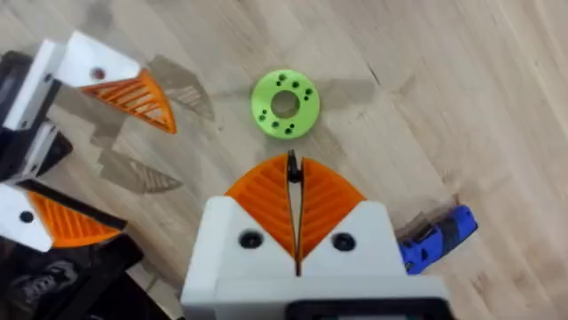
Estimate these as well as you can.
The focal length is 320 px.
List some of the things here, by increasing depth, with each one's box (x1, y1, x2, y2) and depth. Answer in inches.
green round plastic disc: [251, 69, 320, 139], 16.2 in
blue power screwdriver: [398, 205, 477, 275], 18.0 in

